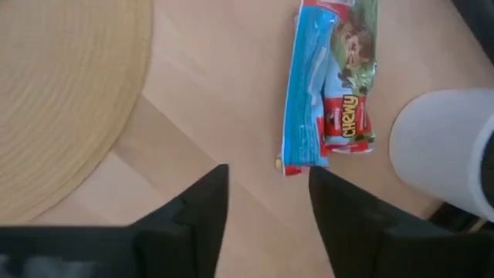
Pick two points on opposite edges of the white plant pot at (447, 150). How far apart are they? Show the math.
Physical span: about 8.7 cm
Edge pixels: (441, 91), (441, 199)
Span in the image = 199 - 91 = 108 px
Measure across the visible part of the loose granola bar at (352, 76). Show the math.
Physical span: about 3.6 cm
Edge pixels: (327, 76), (374, 77)
Span in the image = sqrt((374 - 327)^2 + (77 - 76)^2) = 47 px
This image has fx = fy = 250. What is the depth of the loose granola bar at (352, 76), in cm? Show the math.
Distance = focal length * physical span / span in the image = 250 * 3.6 / 47 = 19.1 cm
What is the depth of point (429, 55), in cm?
21.9
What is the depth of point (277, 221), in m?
0.218
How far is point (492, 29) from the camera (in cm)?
21.4
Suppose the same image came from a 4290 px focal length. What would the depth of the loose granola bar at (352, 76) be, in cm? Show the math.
Distance = focal length * physical span / span in the image = 4290 * 3.6 / 47 = 328.6 cm
